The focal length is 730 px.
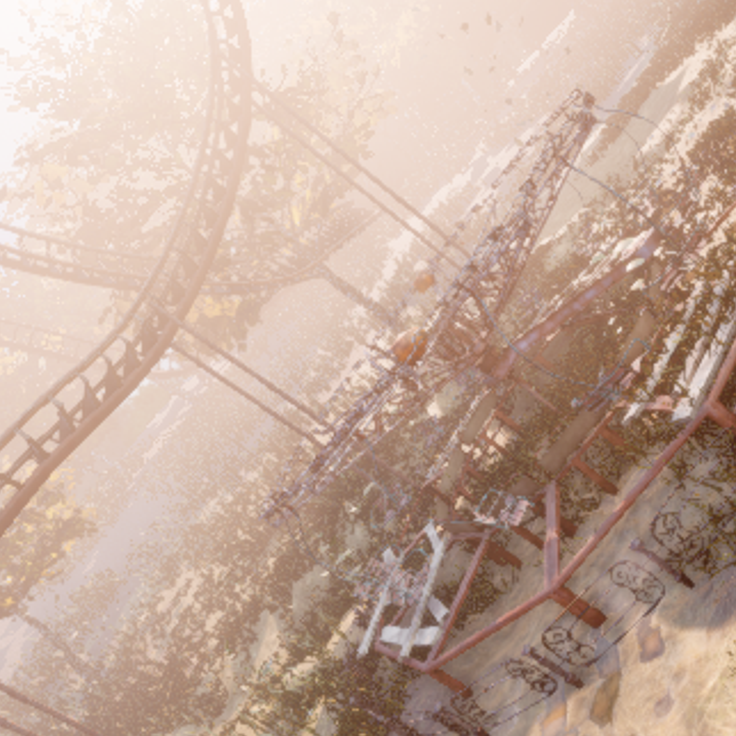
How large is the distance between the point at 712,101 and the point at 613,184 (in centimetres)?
395

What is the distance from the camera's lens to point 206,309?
3367cm

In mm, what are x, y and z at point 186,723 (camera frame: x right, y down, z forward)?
(-6522, 13341, 28090)

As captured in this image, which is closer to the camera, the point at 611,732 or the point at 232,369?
the point at 611,732

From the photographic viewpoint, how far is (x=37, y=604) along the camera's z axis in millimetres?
64889

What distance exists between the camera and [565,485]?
1307 cm

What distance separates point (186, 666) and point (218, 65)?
77.0ft

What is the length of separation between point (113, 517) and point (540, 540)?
206 feet

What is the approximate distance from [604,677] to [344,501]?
60.9 ft

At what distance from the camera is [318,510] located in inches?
1207

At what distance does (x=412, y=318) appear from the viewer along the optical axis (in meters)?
39.1

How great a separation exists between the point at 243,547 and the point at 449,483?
22.6 meters

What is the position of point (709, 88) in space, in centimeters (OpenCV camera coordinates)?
(1015, -826, 2080)

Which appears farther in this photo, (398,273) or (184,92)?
(398,273)

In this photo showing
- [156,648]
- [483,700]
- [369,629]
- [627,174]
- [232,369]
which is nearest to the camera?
[483,700]

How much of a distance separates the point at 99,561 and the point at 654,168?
175 ft

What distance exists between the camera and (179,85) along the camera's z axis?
124 ft

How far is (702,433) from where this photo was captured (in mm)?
9189

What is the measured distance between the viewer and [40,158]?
3182 centimetres

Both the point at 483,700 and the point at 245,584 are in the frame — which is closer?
the point at 483,700

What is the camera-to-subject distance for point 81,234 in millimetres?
36683

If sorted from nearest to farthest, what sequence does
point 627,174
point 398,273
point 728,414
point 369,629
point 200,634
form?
1. point 728,414
2. point 369,629
3. point 627,174
4. point 200,634
5. point 398,273

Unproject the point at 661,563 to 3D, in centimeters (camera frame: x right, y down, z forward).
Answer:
(345, 230, 794)
